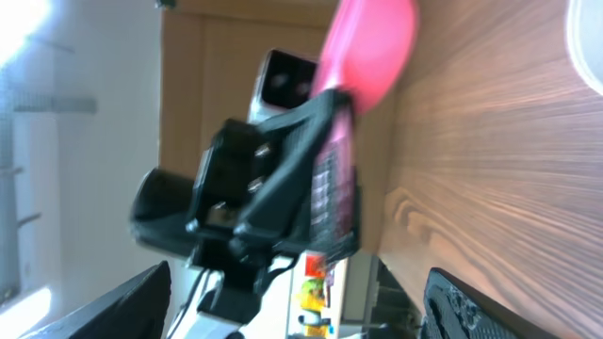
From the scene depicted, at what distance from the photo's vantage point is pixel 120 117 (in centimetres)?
208.3

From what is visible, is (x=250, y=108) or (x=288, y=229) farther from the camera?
(x=250, y=108)

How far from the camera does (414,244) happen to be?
70.8cm

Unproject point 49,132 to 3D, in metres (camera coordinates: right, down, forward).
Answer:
(-1.686, -0.249, 2.048)

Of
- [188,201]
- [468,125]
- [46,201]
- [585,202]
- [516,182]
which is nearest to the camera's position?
[188,201]

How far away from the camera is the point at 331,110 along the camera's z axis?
11.4 centimetres

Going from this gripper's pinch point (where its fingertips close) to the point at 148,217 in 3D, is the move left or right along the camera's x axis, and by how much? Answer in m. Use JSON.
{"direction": "left", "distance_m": 0.111}

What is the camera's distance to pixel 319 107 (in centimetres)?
11.8

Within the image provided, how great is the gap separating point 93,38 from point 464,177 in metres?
2.393

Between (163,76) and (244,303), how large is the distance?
0.814 m

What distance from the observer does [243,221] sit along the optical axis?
0.149 m

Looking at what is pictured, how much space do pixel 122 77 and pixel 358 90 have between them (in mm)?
2347

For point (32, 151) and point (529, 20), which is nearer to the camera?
point (529, 20)

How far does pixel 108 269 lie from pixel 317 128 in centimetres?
264.6

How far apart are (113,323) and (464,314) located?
0.265 feet

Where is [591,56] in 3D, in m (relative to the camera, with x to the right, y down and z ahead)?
(0.203, -0.078, 0.211)

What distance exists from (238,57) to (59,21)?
190.4cm

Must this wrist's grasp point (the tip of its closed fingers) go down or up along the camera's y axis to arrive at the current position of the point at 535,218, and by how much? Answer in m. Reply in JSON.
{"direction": "down", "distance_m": 0.025}

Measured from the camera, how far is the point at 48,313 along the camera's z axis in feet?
7.310

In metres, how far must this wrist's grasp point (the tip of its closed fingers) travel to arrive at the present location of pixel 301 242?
0.062

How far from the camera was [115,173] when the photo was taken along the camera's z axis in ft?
6.999

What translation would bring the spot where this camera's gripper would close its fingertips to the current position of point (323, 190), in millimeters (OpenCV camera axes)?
(10, -26, 28)

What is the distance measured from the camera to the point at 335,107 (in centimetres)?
11.4

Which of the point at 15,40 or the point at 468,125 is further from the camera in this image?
the point at 15,40

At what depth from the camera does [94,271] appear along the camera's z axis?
222.4cm

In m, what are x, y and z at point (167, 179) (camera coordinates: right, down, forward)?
(-0.102, 0.008, 0.237)

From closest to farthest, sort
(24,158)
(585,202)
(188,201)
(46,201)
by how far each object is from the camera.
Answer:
(188,201) → (585,202) → (24,158) → (46,201)
